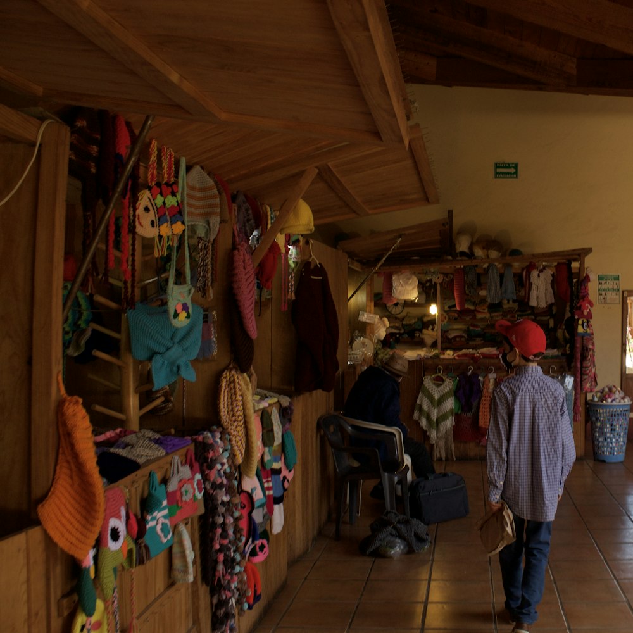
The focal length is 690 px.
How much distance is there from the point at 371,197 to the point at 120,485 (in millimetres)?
2915

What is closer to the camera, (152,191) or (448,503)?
(152,191)

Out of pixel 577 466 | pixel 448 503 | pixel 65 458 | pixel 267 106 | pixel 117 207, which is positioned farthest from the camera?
pixel 577 466

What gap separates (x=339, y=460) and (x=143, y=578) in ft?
9.17

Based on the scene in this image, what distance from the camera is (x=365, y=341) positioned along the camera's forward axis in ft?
24.8

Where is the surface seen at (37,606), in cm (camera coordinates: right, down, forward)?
(-77, 80, 190)

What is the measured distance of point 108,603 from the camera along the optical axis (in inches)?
85.9

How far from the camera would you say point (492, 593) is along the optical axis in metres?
3.95

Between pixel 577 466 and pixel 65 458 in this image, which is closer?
pixel 65 458

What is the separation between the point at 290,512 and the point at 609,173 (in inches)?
267

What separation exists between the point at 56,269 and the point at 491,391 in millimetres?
5839

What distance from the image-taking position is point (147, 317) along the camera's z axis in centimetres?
304

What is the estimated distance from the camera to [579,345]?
7434mm

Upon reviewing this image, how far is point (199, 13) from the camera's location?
172 centimetres

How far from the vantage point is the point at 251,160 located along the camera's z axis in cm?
335

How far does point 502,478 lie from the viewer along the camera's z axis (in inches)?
132

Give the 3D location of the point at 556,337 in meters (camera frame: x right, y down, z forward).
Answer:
(3.02, 0.27, 8.68)

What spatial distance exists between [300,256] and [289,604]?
7.48ft

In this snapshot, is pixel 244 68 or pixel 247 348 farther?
pixel 247 348

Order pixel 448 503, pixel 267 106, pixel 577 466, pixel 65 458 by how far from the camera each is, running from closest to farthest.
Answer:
1. pixel 65 458
2. pixel 267 106
3. pixel 448 503
4. pixel 577 466

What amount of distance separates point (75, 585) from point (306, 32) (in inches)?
67.7

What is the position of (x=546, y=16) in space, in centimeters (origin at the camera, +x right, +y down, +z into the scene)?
(211, -275, 632)

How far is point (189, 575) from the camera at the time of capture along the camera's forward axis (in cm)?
274
